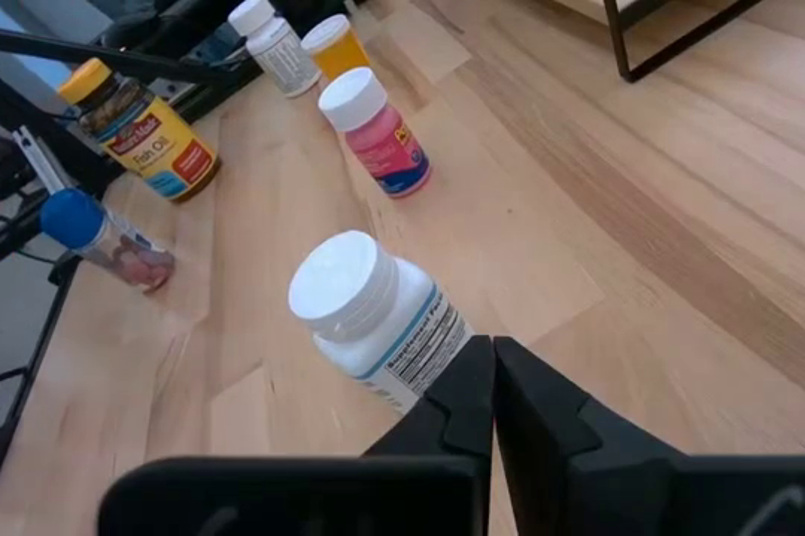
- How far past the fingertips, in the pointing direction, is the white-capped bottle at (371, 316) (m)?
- approx. 0.059 m
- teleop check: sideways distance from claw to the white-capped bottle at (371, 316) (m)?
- left by 0.038 m
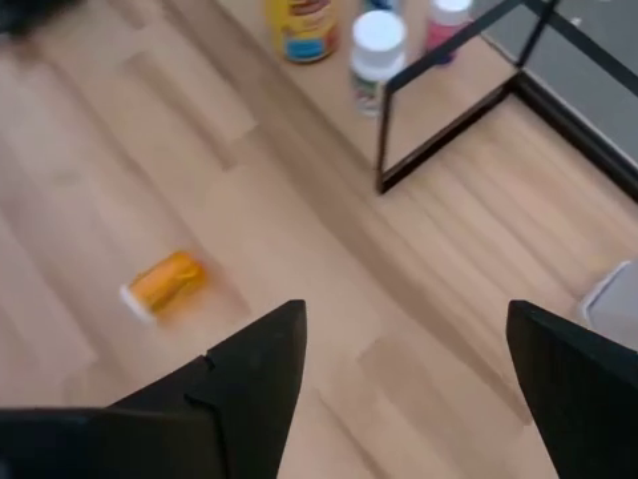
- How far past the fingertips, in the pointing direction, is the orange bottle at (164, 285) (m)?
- approx. 0.263 m
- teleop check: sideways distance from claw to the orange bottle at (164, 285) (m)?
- left by 0.202 m
